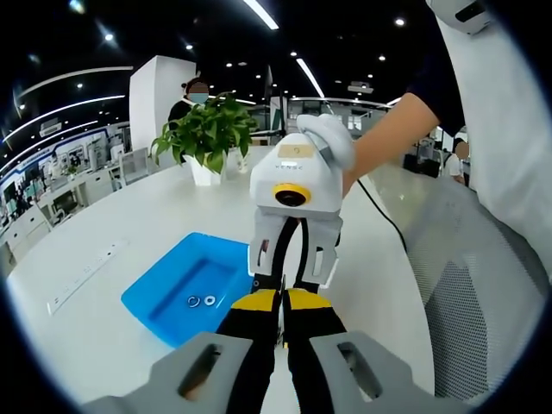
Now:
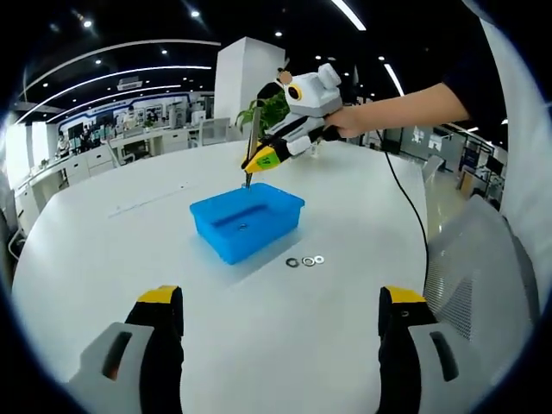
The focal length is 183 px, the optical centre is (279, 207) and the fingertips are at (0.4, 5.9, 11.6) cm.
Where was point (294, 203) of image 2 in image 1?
[240, 249]
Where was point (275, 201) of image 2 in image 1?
[216, 251]
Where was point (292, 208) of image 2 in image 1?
[241, 258]
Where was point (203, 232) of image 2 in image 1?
[147, 325]
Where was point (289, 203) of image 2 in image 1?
[234, 250]
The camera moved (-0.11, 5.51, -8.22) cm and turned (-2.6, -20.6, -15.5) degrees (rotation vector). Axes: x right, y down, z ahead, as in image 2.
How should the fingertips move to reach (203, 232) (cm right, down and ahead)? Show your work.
In image 1: (147, 325)
Lens distortion: too large to triangulate
Depth ≈ 26.4 cm
Right of the camera ≈ -11.7 cm
Down from the camera ≈ 3.8 cm
Offset = (right, down, depth) - fingertips = (-11.7, 3.8, 26.4) - (0.4, 5.9, 11.6) = (-12.1, -2.1, 14.8) cm
Between the fingers? no
